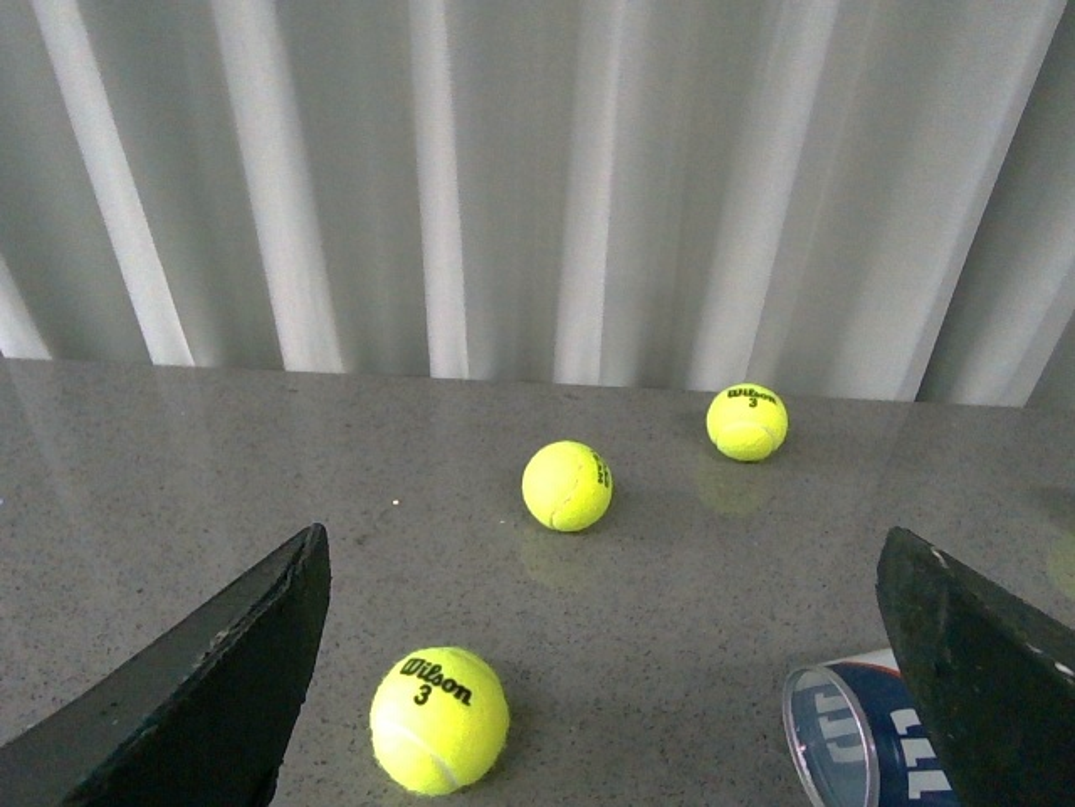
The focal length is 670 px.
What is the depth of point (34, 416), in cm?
60.6
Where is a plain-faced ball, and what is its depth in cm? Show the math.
Pixel: (570, 485)
Opposite edges: (534, 454), (599, 518)
Size in the image = √((599 − 534)² + (518 − 454)²) = 91 px
True size ≈ 6.7 cm
Depth = focal length × true size ÷ size in the image = 670 × 6.7 ÷ 91 = 49.3 cm
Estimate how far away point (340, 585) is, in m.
0.451
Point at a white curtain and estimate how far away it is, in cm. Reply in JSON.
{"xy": [506, 168], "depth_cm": 60.9}
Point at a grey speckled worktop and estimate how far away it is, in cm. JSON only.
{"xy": [204, 456], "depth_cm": 56.7}
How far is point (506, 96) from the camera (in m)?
0.574
